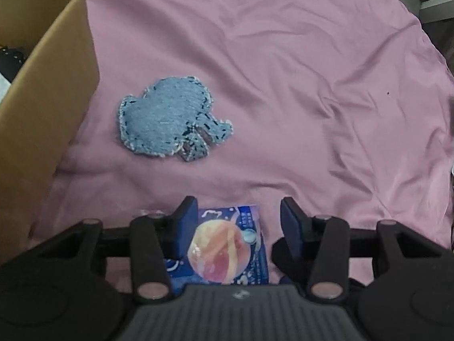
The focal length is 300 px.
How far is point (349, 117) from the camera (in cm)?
25.6
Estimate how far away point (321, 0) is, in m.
0.298
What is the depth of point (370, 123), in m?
0.269
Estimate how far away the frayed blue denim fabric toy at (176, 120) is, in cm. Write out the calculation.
True span ≈ 5.8 cm
Endpoints: (125, 145), (212, 104)
Apparent span = √((212 − 125)² + (145 − 104)²) = 96 px
Depth = focal length × true span / apparent span = 300 × 5.8 / 96 = 18.1 cm
